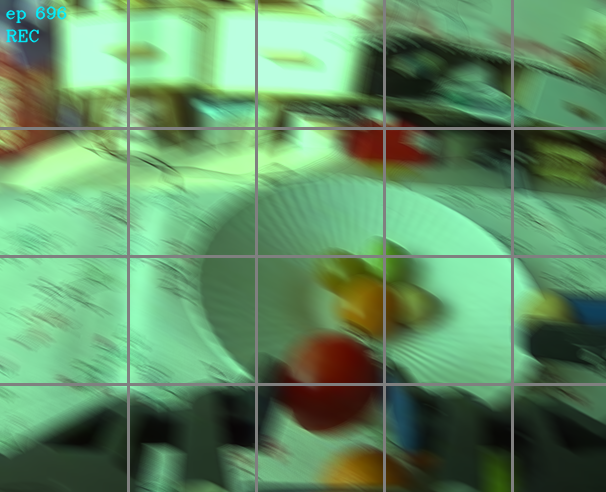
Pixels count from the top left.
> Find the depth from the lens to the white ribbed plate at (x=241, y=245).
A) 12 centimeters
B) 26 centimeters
B
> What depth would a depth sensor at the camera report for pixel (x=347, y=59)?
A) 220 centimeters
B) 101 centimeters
B
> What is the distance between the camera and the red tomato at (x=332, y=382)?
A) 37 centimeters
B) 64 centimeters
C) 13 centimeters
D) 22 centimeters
C
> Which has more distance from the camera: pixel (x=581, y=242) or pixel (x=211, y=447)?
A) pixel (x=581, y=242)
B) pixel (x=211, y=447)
A
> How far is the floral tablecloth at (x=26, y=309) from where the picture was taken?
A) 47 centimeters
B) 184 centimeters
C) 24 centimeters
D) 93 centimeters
C
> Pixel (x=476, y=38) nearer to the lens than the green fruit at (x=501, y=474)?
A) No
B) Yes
A
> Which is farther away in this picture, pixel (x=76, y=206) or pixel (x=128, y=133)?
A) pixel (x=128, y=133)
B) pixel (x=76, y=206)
A
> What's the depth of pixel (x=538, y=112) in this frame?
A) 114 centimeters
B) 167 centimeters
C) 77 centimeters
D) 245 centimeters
A
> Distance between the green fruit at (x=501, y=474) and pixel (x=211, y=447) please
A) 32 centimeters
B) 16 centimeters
B
